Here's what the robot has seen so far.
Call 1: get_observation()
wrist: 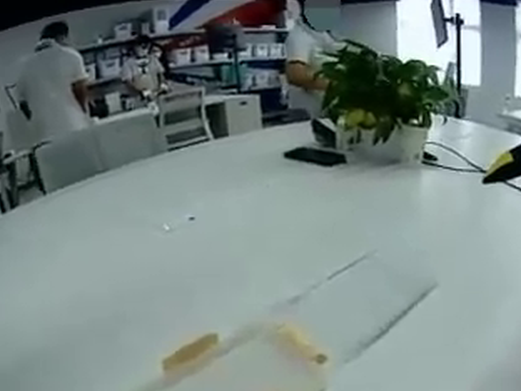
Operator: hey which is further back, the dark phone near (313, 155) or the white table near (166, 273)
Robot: dark phone
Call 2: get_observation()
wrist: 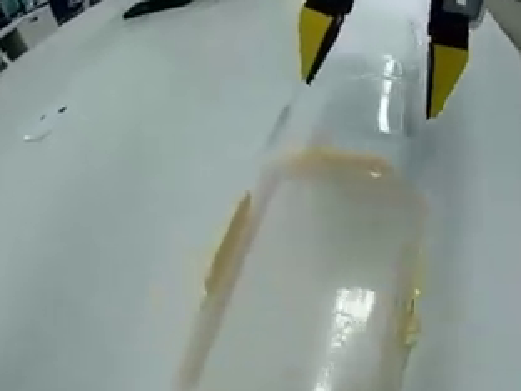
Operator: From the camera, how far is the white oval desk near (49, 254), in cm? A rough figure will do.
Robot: 24
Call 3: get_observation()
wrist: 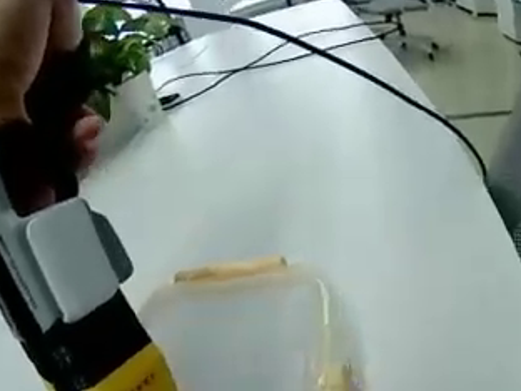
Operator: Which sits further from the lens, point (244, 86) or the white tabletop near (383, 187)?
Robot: point (244, 86)
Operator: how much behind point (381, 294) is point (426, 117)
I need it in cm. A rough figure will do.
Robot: 16
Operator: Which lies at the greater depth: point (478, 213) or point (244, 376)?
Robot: point (478, 213)
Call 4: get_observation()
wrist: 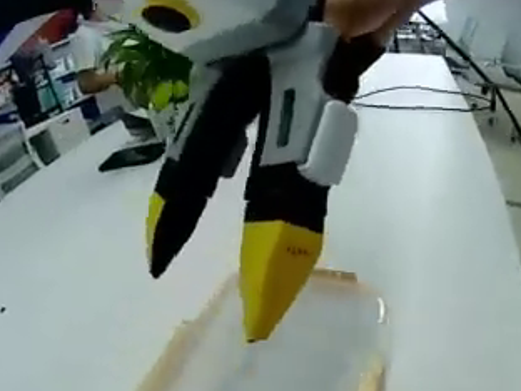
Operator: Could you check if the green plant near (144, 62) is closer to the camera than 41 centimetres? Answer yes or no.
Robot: no
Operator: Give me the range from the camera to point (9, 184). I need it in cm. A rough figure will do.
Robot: 256
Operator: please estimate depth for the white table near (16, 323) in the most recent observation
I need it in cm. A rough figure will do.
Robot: 34
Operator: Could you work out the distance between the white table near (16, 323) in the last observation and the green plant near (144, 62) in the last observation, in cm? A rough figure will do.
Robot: 56
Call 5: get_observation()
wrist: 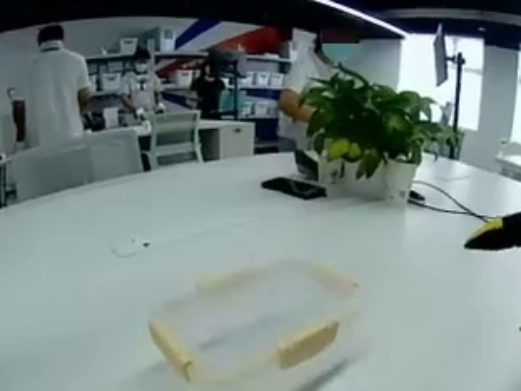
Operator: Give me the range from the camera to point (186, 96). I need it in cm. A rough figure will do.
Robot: 554
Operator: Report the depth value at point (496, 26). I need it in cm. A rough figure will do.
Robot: 427
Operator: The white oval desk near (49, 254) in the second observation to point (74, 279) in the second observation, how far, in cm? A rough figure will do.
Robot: 4
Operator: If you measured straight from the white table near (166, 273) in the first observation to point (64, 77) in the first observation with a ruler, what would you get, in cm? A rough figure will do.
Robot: 244
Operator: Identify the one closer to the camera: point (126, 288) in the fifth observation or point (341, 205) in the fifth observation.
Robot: point (126, 288) in the fifth observation
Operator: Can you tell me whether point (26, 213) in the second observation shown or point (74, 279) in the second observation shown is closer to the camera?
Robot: point (74, 279) in the second observation shown
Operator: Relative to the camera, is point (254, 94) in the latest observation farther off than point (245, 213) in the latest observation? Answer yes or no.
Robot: yes
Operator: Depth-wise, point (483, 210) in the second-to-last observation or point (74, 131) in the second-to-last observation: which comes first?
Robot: point (483, 210) in the second-to-last observation
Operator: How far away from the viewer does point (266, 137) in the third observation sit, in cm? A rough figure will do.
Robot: 45
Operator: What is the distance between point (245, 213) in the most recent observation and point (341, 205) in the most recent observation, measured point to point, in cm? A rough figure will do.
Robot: 23
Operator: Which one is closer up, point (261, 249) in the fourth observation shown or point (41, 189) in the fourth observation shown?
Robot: point (261, 249) in the fourth observation shown
